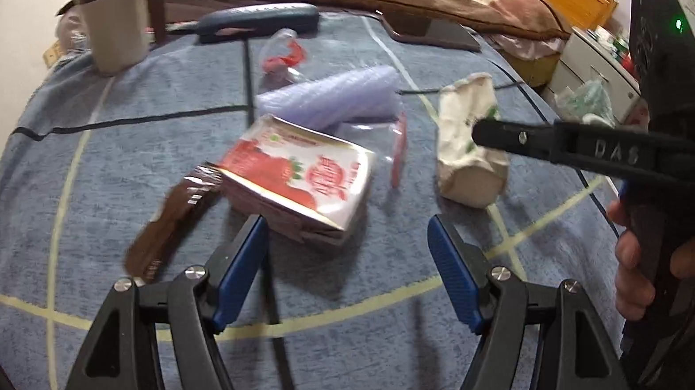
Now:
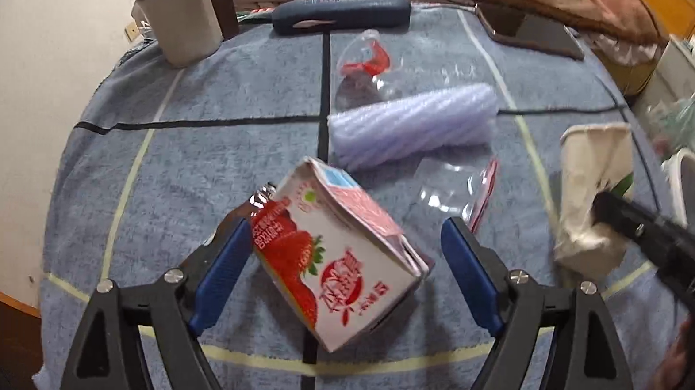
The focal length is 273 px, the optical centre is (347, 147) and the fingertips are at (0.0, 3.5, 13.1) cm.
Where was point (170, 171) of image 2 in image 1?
[110, 165]
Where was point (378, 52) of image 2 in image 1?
[294, 47]
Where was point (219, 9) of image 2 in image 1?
[152, 17]
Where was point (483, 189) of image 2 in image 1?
[397, 148]
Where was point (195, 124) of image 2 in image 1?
[131, 121]
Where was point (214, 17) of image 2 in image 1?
[146, 24]
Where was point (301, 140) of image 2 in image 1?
[231, 125]
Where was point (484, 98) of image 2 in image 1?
[388, 74]
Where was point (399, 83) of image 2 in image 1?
[312, 74]
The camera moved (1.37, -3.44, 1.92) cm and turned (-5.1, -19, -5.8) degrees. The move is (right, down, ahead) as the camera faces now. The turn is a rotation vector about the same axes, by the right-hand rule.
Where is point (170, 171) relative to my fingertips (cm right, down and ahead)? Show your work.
In image 1: (110, 165)
Lens distortion: too large to triangulate
Depth ≈ 16.9 cm
Right of the camera ≈ -12.9 cm
Down from the camera ≈ 1.8 cm
Offset = (right, down, depth) - fingertips = (-12.9, 1.8, 16.9) - (0.0, 3.5, 13.1) = (-12.9, -1.7, 3.8) cm
Between the fingers? no
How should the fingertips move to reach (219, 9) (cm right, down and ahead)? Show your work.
In image 1: (152, 17)
Lens distortion: too large to triangulate
Depth ≈ 20.6 cm
Right of the camera ≈ -11.7 cm
Down from the camera ≈ -12.5 cm
Offset = (right, down, depth) - fingertips = (-11.7, -12.5, 20.6) - (0.0, 3.5, 13.1) = (-11.7, -16.0, 7.5) cm
Between the fingers? no
